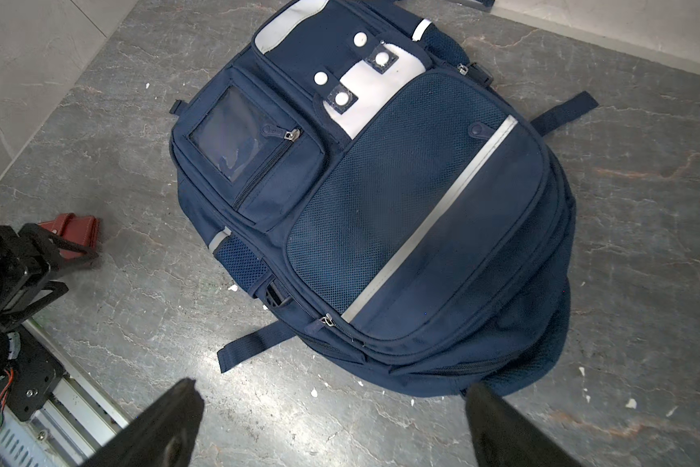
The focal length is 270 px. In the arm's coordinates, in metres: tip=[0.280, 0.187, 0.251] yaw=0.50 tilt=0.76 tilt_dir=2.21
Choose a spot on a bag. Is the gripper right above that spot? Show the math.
Bag: at (377, 200)
Spot straight below the gripper: (355, 348)
Error right in the image: about 0.026 m
Error up in the image: about 0.118 m
Image right, in the arm's axes = (cos(yaw), sin(yaw)) = (cos(0.50), sin(0.50)) = (0.878, 0.479)
Image up, in the arm's axes = (-sin(yaw), cos(yaw)) = (-0.479, 0.878)
Move = error right * image right + error up * image up = 0.026 * (0.878, 0.479) + 0.118 * (-0.479, 0.878) = (-0.034, 0.116) m
Goal = tip + move = (0.280, 0.187) + (-0.034, 0.116) = (0.246, 0.303) m
Length of the move = sqrt((-0.034)^2 + 0.116^2) = 0.121 m
Lined up (within 0.02 m)? 0.121 >= 0.02, so no
